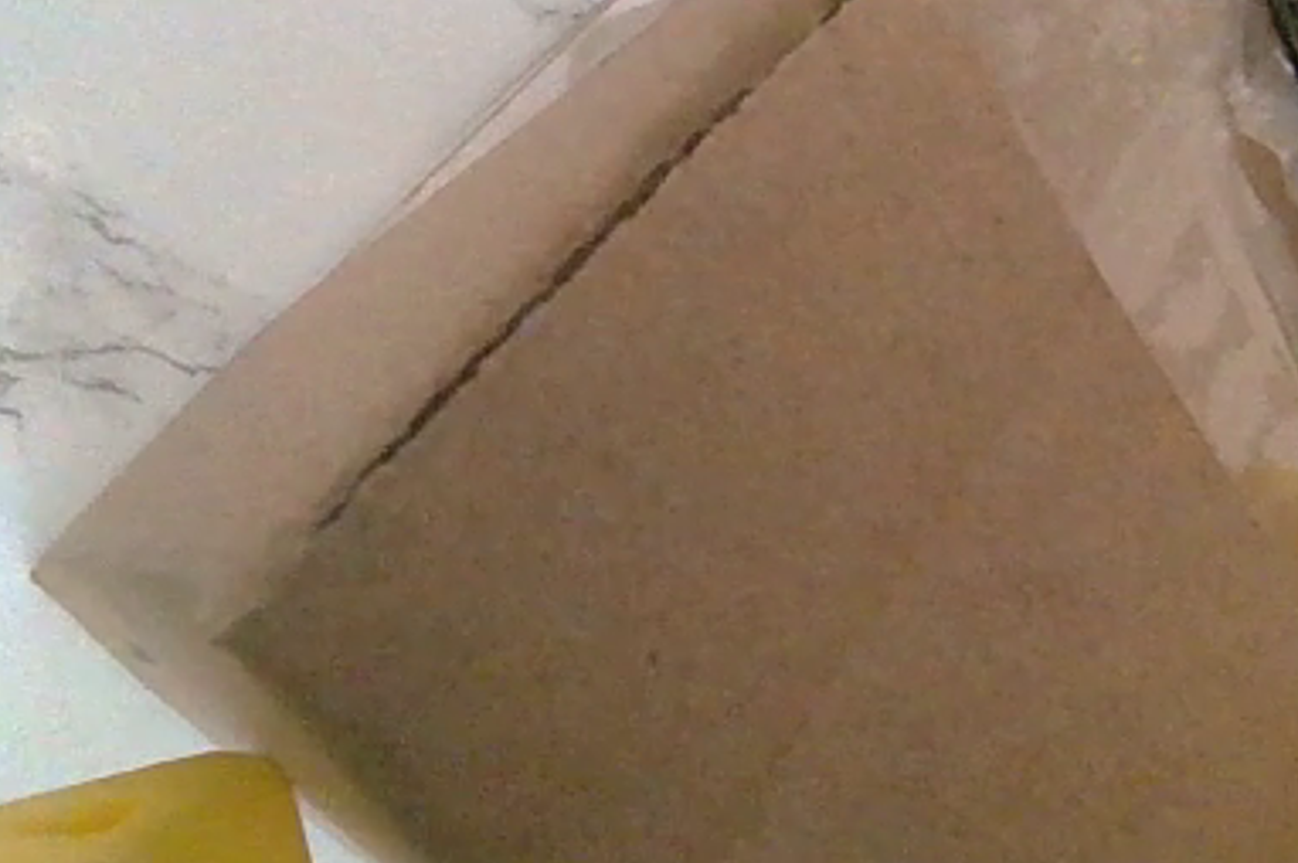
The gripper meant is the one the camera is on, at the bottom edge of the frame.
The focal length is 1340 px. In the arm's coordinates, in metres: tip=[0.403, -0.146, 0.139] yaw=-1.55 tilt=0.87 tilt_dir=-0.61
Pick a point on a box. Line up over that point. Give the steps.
Box: at (837, 538)
Spot straight below the gripper: (841, 826)
Offset right in the image ≈ -0.016 m
Offset up in the image ≈ 0.019 m
Image right, in the arm's axes = (cos(yaw), sin(yaw)) = (cos(-1.55), sin(-1.55)) = (0.021, -1.000)
Image up, in the arm's axes = (-sin(yaw), cos(yaw)) = (1.000, 0.021)
Move = offset right × image right + offset up × image up = -0.016 × (0.021, -1.000) + 0.019 × (1.000, 0.021) = (0.019, 0.016) m
Target = tip + move = (0.403, -0.146) + (0.019, 0.016) = (0.422, -0.130) m
Distance to move = √(0.019² + 0.016²) = 0.025 m
Lined up already (within 0.02 m)? 0.025 ≥ 0.02, so no
